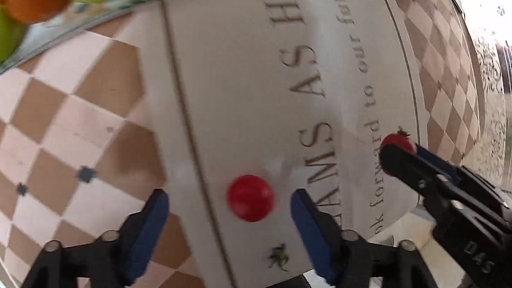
**The small red tomato near 249,194 — how wide is it in reality?**
3.0 centimetres

**depth of the small red tomato near 249,194**
12.7 centimetres

